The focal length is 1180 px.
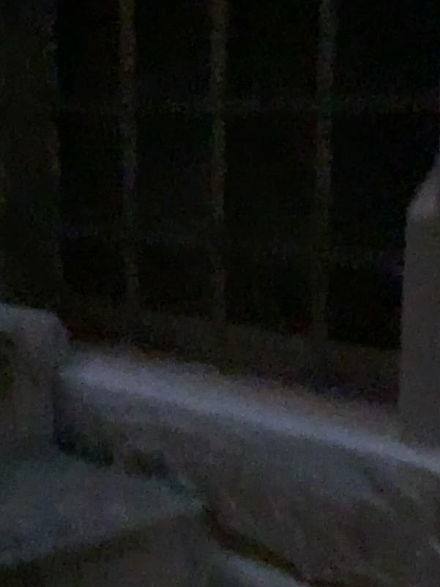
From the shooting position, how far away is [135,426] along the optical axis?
56.2 inches

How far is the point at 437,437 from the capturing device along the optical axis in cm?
112

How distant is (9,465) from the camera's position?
1.41m

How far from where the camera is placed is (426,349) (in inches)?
44.4

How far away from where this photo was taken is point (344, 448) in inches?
46.3
